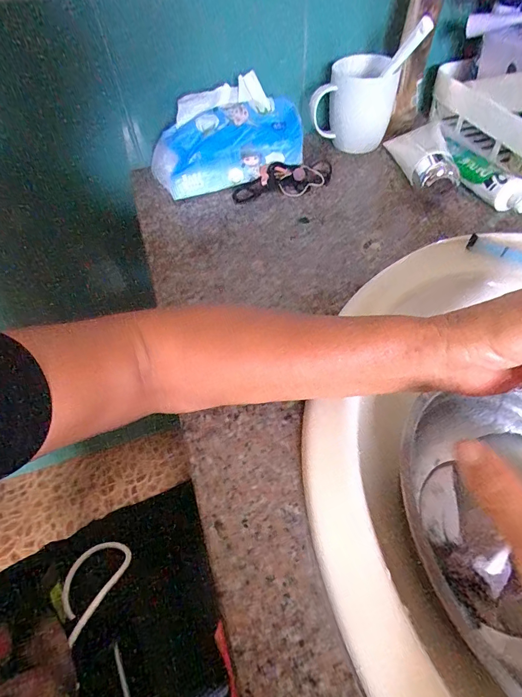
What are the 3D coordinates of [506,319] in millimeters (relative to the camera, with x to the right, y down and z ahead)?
(132, -16, 207)

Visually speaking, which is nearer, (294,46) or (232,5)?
(232,5)

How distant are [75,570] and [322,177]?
0.495 metres

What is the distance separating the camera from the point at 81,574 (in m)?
0.290

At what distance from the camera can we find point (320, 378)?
10.17 inches

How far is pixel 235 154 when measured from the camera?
49.1cm

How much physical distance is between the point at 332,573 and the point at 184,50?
54.9 centimetres

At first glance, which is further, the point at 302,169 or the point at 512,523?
the point at 302,169

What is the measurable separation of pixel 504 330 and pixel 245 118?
0.413 m

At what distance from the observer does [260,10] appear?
466 mm

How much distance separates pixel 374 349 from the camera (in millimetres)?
241

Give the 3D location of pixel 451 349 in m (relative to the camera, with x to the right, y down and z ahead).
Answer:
(0.111, 0.001, 0.222)

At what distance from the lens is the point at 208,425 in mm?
312

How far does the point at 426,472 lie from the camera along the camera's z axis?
0.362m

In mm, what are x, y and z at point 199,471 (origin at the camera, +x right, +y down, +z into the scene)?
(-46, 93, 289)

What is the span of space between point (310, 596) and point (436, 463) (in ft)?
0.651

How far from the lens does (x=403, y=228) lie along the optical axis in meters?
0.445

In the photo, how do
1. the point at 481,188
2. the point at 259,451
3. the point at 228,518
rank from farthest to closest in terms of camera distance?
the point at 481,188
the point at 259,451
the point at 228,518

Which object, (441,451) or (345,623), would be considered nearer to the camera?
(345,623)

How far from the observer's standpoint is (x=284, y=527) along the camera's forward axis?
0.261 m

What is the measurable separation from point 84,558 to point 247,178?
45.3 cm

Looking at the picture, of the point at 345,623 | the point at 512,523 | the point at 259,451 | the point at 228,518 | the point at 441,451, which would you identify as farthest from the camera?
the point at 441,451

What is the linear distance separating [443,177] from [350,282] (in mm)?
173
